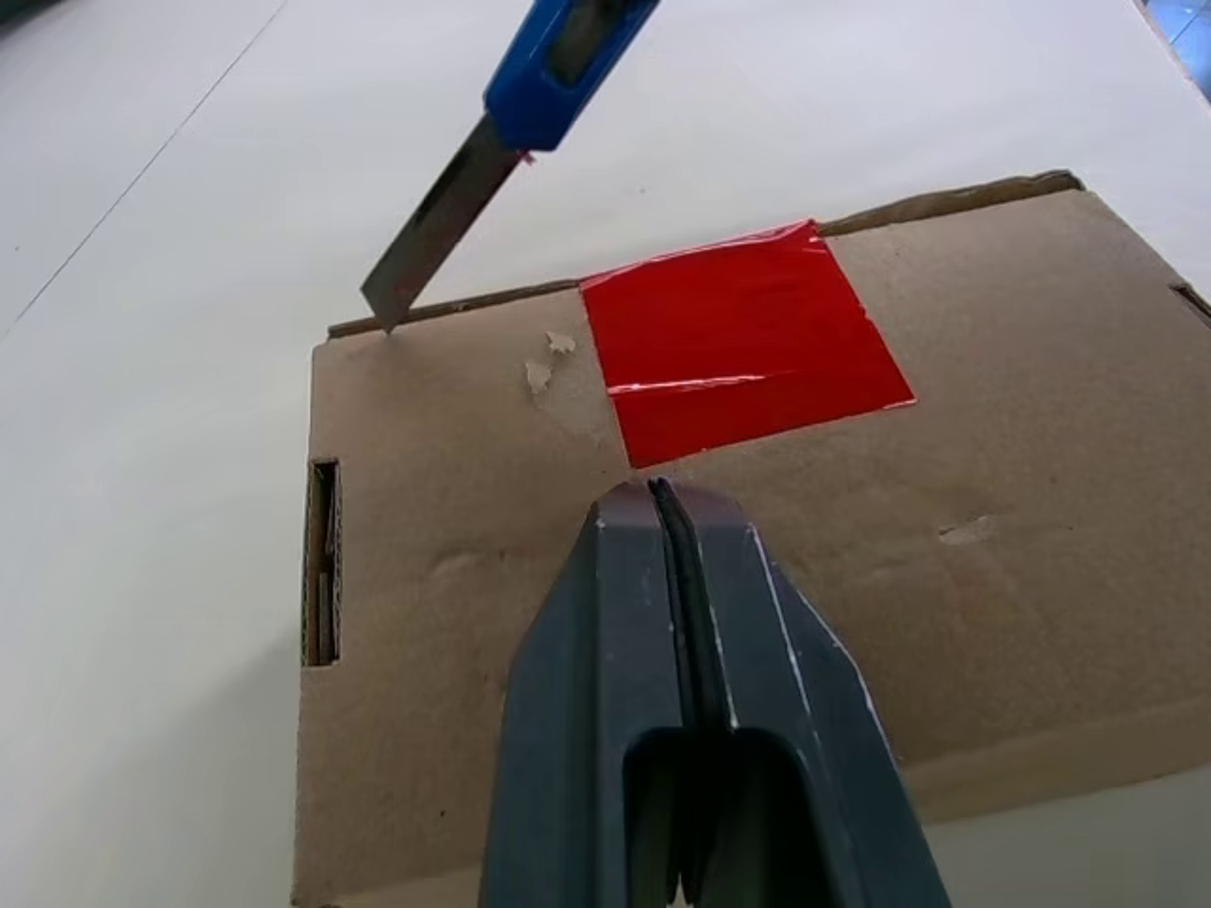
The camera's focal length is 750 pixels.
Hey, how wide's the red tape located at (742,341)? Give it in cm.
4.5 centimeters
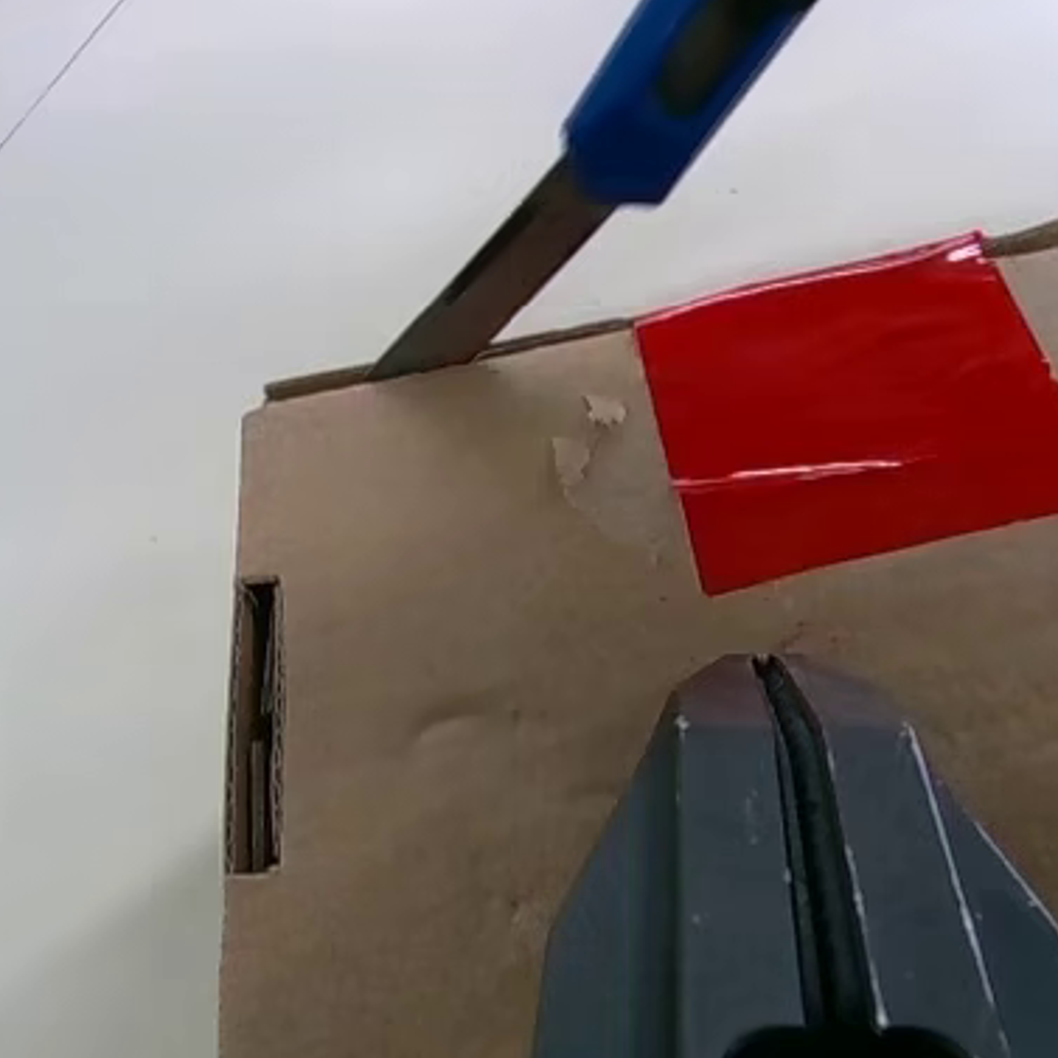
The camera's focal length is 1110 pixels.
Hey, how wide's the tape located at (874,450)? Give it in cm.
4.4 centimeters
